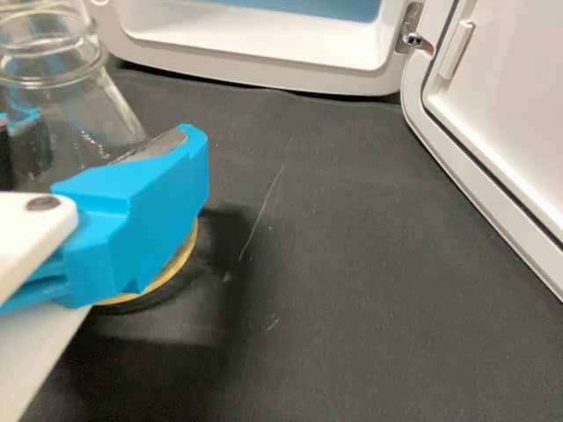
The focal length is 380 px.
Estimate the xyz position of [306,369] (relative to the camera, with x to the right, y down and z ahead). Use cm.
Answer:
(1.3, 7.0, 17.0)

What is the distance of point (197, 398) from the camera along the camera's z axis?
0.524 feet

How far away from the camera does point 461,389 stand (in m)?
0.169

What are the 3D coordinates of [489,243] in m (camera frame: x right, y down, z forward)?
(0.123, 0.018, 0.225)

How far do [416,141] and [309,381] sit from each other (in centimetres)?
19.5

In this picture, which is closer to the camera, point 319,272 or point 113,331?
point 113,331

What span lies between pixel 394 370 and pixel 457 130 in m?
0.153

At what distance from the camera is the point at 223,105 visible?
303 mm

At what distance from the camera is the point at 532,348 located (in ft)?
0.601

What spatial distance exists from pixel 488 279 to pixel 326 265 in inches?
3.43

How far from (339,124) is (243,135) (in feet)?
0.246

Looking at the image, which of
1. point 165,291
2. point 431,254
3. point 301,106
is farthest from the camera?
point 301,106

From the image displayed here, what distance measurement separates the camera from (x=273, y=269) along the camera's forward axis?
0.670 feet

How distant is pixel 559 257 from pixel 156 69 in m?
0.315

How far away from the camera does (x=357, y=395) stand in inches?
6.47

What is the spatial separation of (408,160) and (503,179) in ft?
0.219

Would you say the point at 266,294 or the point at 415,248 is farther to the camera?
the point at 415,248

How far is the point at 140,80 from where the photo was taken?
1.041 ft

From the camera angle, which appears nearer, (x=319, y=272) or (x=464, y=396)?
(x=464, y=396)

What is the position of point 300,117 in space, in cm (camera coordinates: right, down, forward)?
(1.7, -7.3, 29.8)

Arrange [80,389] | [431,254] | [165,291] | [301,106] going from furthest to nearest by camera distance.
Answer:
[301,106] → [431,254] → [165,291] → [80,389]

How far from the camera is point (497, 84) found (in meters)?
0.216

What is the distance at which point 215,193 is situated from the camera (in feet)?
0.783
